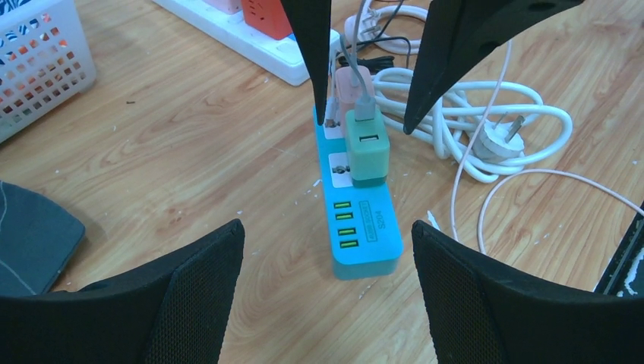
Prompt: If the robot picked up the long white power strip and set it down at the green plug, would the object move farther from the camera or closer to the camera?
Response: closer

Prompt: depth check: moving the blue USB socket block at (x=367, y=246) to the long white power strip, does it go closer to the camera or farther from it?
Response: farther

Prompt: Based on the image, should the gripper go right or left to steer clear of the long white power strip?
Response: right

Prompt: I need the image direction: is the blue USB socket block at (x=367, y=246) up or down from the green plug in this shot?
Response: down

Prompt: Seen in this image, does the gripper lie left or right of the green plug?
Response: left

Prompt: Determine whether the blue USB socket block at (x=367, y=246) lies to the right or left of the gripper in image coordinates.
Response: right

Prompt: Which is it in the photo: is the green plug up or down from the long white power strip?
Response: down

